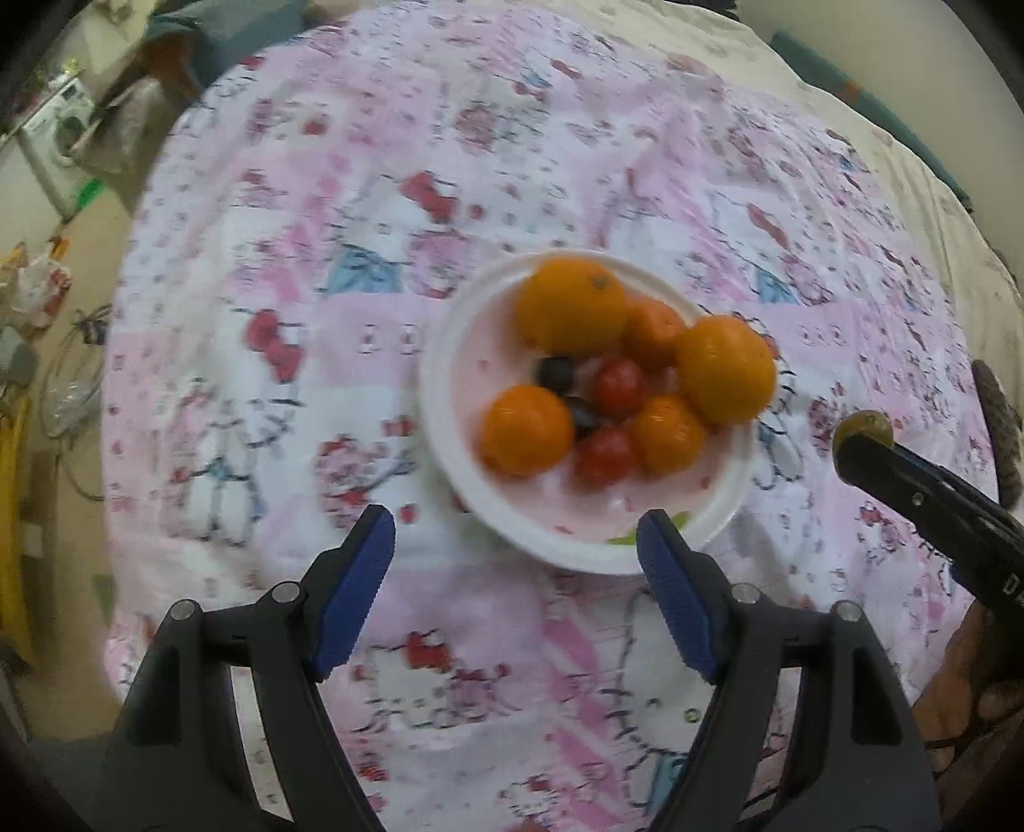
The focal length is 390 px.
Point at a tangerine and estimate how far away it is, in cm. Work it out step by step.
Position in the image: (528, 431)
Edge pixels: (483, 423), (573, 439)
Apparent size = √((573 - 483)² + (439 - 423)²) = 91 px
True size ≈ 4.3 cm
Depth = focal length × true size / apparent size = 390 × 4.3 / 91 = 18.4 cm
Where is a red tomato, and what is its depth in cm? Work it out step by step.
Position in the image: (616, 391)
Edge pixels: (612, 418), (627, 358)
Apparent size = √((627 - 612)² + (418 - 358)²) = 62 px
True size ≈ 3.4 cm
Depth = focal length × true size / apparent size = 390 × 3.4 / 62 = 21.4 cm
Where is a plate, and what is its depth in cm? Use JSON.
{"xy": [474, 356], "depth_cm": 21.7}
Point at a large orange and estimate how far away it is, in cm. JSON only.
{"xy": [723, 362], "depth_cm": 18.2}
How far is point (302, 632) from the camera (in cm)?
6.1
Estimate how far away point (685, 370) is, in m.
0.198
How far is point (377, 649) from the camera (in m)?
0.155
